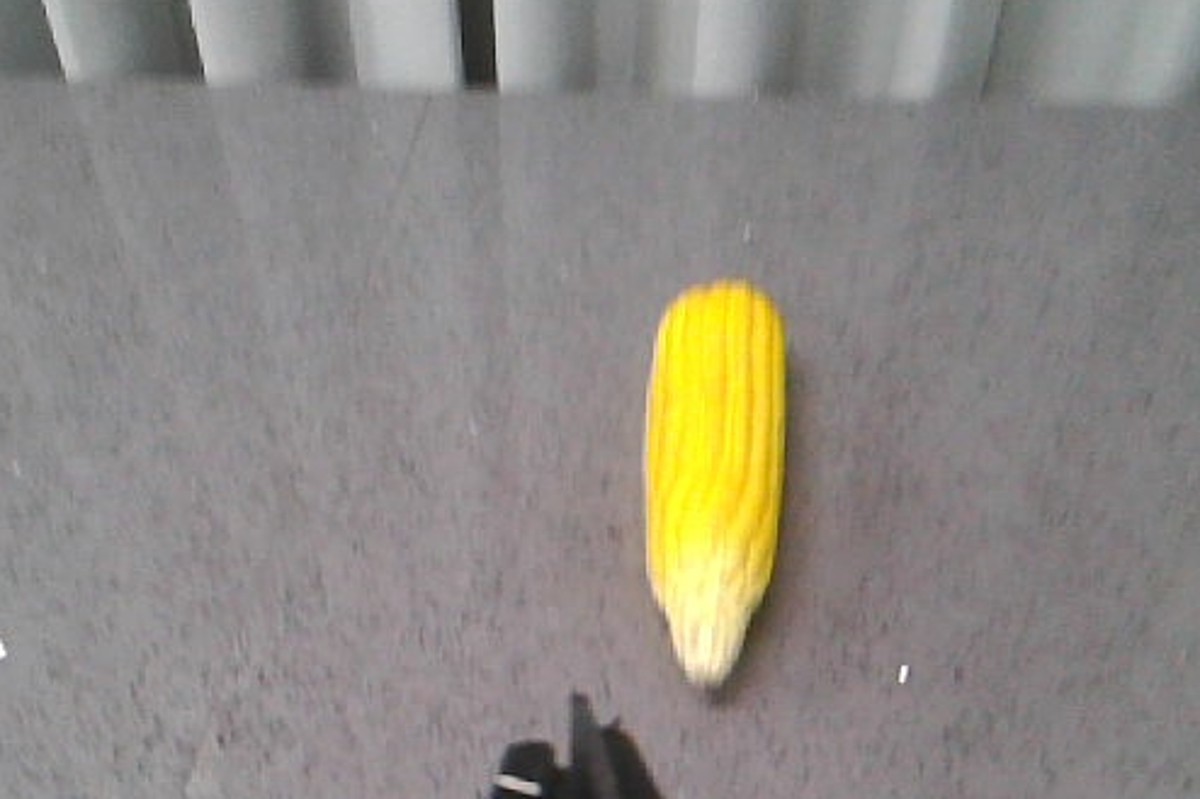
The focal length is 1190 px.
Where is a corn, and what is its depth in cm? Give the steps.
Pixel: (715, 389)
Edges: (644, 484), (780, 484)
Apparent size = 780 - 644 = 136 px
Physical size ≈ 4.5 cm
Distance = focal length · physical size / apparent size = 1190 · 4.5 / 136 = 39.4 cm
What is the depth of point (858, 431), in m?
0.468
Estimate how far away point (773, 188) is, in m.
0.598
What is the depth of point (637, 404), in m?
0.481
